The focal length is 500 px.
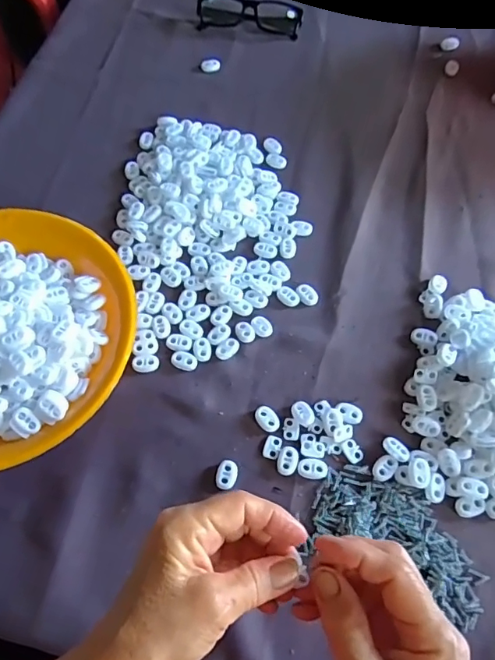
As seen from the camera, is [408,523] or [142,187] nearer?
[408,523]

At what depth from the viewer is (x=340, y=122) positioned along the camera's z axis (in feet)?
1.94

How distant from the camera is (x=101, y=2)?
2.296ft

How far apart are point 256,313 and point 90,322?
146 millimetres

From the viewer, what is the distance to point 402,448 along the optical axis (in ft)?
1.28

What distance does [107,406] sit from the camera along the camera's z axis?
398 millimetres

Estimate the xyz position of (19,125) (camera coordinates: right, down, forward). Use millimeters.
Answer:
(-257, -229, 560)

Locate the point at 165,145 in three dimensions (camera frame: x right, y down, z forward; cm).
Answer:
(-8.9, -19.9, 54.8)

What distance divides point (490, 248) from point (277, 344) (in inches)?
9.57

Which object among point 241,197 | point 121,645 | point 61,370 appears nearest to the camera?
point 121,645

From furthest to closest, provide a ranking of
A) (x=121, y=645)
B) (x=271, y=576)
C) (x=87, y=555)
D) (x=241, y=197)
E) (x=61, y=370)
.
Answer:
(x=241, y=197)
(x=61, y=370)
(x=87, y=555)
(x=271, y=576)
(x=121, y=645)

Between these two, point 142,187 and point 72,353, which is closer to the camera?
point 72,353

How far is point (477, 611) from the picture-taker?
13.37 inches

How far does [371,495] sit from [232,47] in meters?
0.58

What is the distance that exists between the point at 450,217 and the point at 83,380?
398 millimetres

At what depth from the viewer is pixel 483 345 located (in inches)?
16.82

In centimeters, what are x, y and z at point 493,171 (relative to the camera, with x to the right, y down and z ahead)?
(26.5, -17.0, 56.2)

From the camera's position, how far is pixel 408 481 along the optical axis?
37.9cm

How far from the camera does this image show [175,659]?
212 millimetres

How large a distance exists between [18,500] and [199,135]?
413 millimetres

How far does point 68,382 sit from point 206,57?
470 millimetres

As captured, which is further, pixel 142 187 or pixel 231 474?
pixel 142 187

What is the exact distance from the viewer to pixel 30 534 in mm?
349
